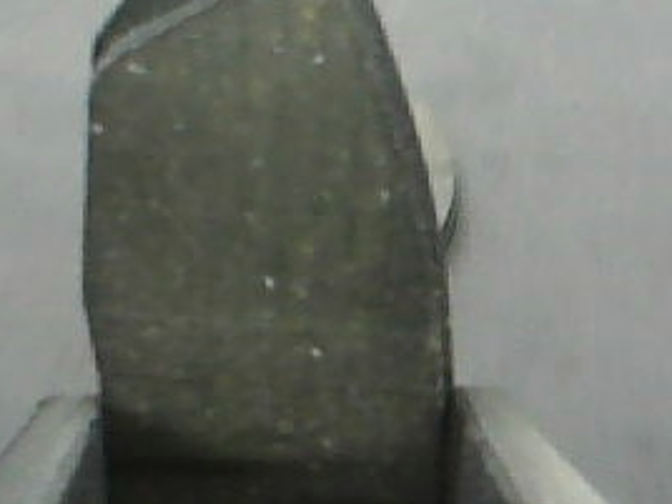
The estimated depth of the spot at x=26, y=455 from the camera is 11.1 cm.
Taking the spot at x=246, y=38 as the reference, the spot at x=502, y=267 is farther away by 36.7 cm.
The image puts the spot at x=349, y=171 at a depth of 11.6 cm.
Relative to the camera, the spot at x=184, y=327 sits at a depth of 11.9 cm.
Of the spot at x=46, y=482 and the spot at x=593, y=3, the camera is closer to the spot at x=46, y=482.
